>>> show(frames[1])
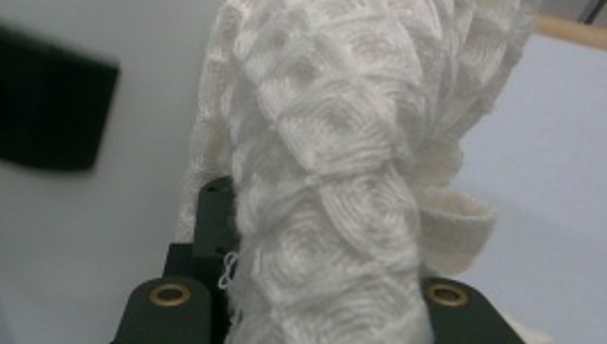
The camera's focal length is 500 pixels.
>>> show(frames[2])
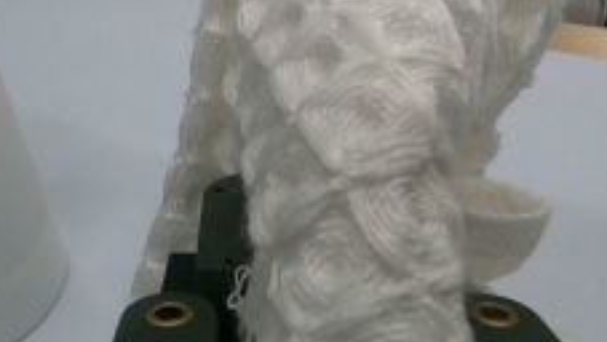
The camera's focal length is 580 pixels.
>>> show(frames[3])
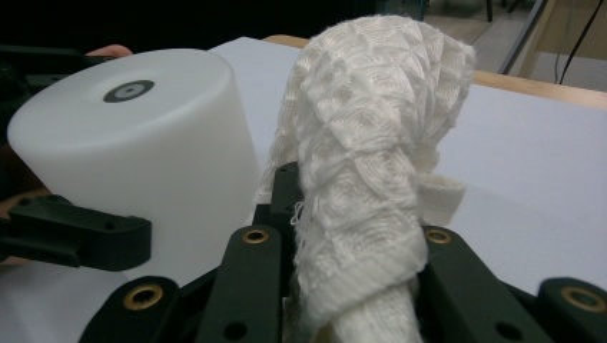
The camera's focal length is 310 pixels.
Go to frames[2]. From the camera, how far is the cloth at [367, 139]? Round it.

Roughly 7 cm from the viewpoint.

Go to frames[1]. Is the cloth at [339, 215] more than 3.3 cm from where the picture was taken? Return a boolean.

true

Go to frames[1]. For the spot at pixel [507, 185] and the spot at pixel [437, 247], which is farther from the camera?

The farther one is the spot at pixel [507, 185].

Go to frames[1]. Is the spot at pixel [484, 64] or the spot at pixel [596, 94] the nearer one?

Should be the spot at pixel [484, 64].

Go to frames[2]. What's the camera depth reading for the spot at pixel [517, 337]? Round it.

It's 8 cm away.

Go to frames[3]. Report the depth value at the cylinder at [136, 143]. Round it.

Roughly 10 cm.

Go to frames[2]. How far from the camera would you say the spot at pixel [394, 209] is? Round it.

Approximately 6 cm.

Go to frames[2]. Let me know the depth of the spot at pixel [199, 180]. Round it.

It's roughly 11 cm from the lens.

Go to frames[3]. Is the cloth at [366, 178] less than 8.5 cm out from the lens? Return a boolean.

true

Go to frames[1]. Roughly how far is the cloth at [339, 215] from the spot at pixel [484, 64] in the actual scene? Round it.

The distance is about 5 cm.

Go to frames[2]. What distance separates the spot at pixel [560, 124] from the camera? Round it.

32 cm or so.

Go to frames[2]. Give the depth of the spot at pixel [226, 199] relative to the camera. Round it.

The camera is 10 cm from the spot at pixel [226, 199].

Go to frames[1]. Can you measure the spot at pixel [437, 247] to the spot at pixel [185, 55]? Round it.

About 7 cm, straight-line.

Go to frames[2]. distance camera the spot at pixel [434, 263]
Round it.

About 6 cm.

